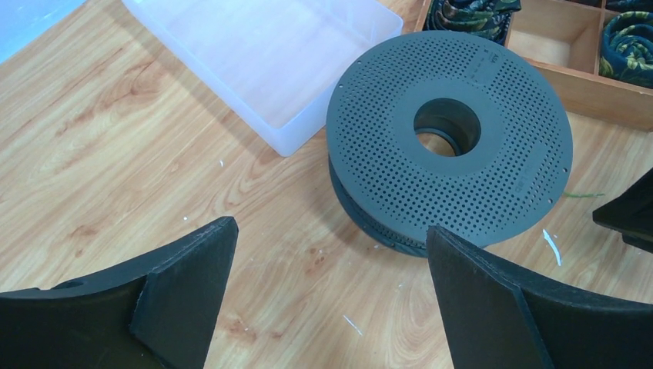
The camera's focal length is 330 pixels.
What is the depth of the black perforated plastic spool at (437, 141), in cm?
27.0
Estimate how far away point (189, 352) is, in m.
0.104
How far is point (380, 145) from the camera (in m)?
0.269
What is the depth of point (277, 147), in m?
0.326
